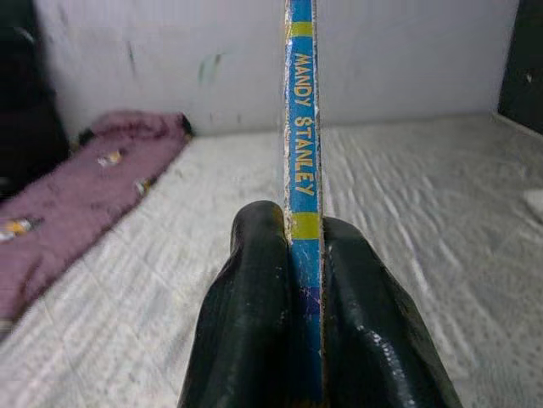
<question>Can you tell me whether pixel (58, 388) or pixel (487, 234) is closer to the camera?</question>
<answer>Comparing pixel (58, 388) and pixel (487, 234), the smaller distance from the camera belongs to pixel (58, 388).</answer>
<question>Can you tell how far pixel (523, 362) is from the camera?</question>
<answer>Pixel (523, 362) appears at a camera distance of 450 mm.</answer>
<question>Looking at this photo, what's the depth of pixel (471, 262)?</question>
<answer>Pixel (471, 262) is at a depth of 628 mm.</answer>
